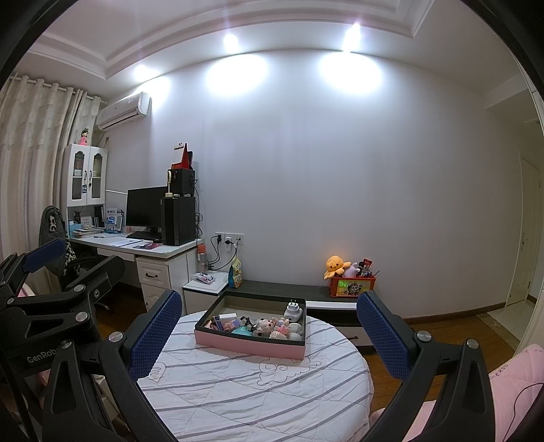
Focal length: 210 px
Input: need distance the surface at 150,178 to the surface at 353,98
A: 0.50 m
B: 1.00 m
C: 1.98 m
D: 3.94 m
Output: C
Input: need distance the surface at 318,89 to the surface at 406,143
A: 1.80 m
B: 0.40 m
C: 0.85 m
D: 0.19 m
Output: C
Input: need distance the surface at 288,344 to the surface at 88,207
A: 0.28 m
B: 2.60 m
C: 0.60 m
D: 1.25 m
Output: B
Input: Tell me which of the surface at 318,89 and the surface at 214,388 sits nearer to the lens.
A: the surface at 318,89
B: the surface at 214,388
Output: B
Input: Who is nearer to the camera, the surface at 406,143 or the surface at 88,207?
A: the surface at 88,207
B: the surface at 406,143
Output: B
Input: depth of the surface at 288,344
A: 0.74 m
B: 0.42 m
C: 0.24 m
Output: B
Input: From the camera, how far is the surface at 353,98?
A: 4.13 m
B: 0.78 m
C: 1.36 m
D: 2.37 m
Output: C
